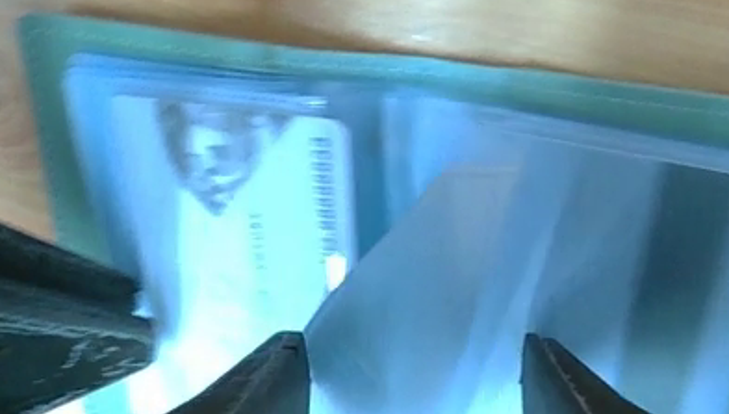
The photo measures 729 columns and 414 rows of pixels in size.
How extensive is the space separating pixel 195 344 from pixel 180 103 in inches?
2.17

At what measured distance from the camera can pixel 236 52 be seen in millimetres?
158

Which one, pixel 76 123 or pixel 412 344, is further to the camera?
pixel 76 123

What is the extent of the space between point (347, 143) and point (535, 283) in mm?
43

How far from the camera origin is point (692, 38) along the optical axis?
0.127m

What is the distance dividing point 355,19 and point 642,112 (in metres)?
0.054

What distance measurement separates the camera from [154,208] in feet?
0.547

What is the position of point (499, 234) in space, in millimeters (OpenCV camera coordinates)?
(25, 5, 145)

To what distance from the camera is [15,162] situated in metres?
0.192

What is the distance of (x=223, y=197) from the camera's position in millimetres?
157

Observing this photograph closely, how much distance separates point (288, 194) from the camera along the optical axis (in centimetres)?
15.1

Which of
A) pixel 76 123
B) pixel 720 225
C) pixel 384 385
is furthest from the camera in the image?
pixel 76 123

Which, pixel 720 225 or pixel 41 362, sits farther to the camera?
pixel 41 362

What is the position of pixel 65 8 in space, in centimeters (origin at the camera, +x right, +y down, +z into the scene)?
(-6.1, -4.1, 17.2)

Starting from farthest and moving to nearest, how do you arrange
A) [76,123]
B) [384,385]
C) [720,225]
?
[76,123], [384,385], [720,225]

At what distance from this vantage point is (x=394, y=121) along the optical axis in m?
0.146

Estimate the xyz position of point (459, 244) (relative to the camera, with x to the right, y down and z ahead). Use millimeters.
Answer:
(18, 7, 146)

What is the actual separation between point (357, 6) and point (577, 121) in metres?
0.045

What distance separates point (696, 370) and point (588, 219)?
35 mm

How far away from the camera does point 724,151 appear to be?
0.424ft

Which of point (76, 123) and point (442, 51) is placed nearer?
point (442, 51)

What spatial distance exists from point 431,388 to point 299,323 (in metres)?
0.030

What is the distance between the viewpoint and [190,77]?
15.6 cm
